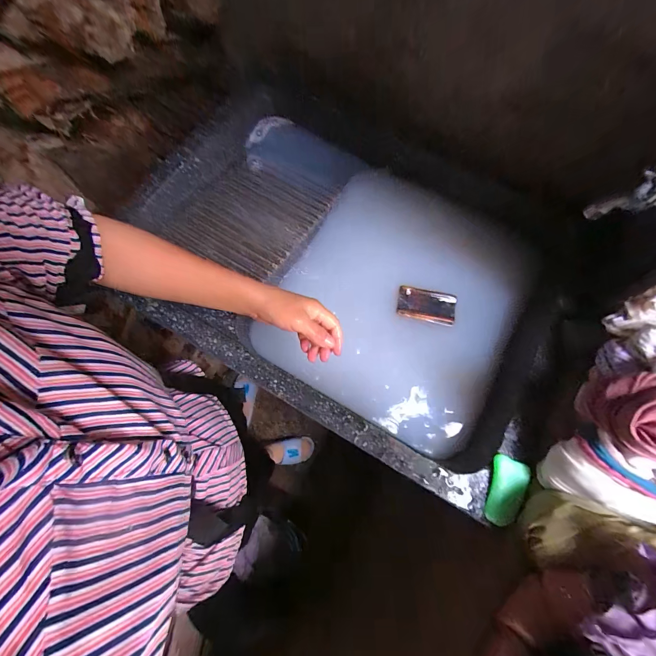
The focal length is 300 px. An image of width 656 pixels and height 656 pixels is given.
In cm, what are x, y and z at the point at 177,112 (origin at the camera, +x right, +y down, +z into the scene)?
(-29.6, -42.4, 59.0)

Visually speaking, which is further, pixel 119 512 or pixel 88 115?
pixel 88 115

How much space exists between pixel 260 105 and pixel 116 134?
30.1cm

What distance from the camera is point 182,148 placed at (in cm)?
59.1

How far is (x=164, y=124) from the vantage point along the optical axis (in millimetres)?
592

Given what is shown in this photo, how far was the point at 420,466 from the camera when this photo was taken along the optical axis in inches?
16.97

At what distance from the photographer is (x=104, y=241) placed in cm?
31.2

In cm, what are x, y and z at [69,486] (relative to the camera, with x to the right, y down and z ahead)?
(-14.6, 8.9, 16.9)

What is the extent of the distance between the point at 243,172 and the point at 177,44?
247mm

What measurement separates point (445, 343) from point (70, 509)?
0.616 metres

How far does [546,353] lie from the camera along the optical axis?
527mm

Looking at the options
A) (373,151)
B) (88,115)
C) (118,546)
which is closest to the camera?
(118,546)

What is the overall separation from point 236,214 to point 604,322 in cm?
65.3

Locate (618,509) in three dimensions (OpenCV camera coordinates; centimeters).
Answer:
(33.4, 20.8, 34.3)

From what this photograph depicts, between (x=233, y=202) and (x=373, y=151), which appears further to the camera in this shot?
(x=373, y=151)

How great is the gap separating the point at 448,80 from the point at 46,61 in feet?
1.877

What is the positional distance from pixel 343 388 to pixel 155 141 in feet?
2.191

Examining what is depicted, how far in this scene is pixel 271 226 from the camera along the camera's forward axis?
2.027ft

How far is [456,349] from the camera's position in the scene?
0.627 metres

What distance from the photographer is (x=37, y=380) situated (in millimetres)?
180

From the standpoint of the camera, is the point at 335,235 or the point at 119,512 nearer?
the point at 119,512

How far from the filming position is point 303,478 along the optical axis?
121.1cm

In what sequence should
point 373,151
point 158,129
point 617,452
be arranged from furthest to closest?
point 373,151
point 158,129
point 617,452
